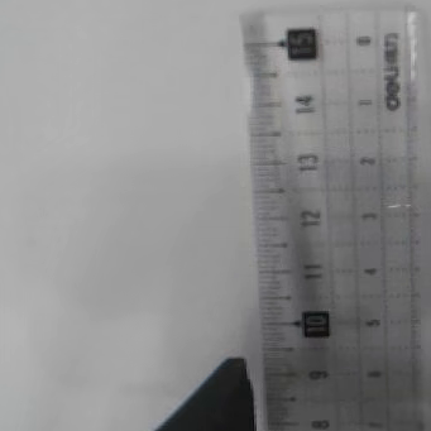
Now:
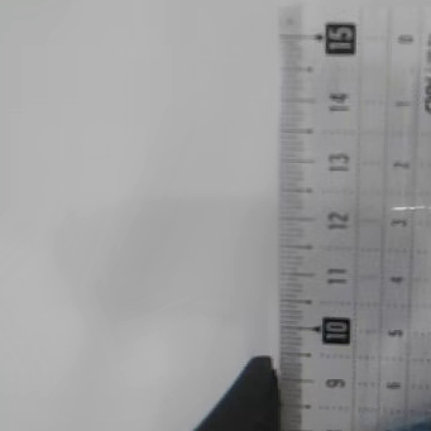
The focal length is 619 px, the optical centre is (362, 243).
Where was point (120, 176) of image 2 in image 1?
[90, 162]
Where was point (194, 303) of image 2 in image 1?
[182, 319]
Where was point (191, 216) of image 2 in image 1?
[178, 213]
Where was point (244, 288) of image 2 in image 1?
[243, 302]
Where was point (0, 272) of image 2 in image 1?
out of view
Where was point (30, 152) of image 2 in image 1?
out of view
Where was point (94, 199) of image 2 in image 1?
[59, 190]
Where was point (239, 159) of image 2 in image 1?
[237, 143]
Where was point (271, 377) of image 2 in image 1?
on the gripper
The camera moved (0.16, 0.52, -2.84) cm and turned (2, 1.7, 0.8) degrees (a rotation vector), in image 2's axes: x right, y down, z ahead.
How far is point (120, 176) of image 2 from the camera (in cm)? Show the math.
In image 1: (90, 162)
Lens distortion: small
Without the rotation = (90, 162) rotated by (-2, -1.7, -0.8) degrees = (68, 187)
Parallax in x = 68 - 120 = -52 px
Pixels from centre = 68 - 362 = -294 px
Depth = (focal length * move right - pixels from centre * move ahead) / parallax = (619 * 0.16 - (-294) * (-2.84)) / (-52) = (99.04 - 834.96) / (-52) = -735.92 / (-52) = 14.2 cm
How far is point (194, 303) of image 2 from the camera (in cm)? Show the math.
In image 1: (182, 319)
Lens distortion: small
Without the rotation = (182, 319) rotated by (-2, -1.7, -0.8) degrees = (162, 345)
Parallax in y = 345 - 303 = 42 px
Pixels from centre = 345 - 243 = 102 px
Depth = (focal length * move down - pixels from centre * move ahead) / parallax = (619 * 0.52 - 102 * (-2.84)) / 42 = (321.88 - (-289.68)) / 42 = 611.56 / 42 = 14.6 cm
